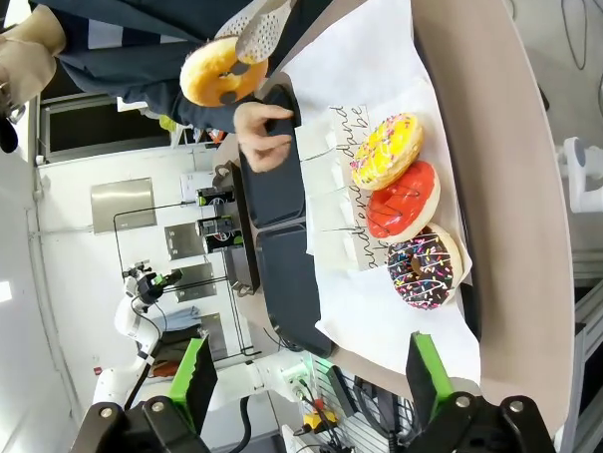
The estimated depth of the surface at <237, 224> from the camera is 1060 millimeters.
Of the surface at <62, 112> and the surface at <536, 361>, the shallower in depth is the surface at <536, 361>.
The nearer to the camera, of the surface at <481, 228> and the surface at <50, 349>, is the surface at <481, 228>.
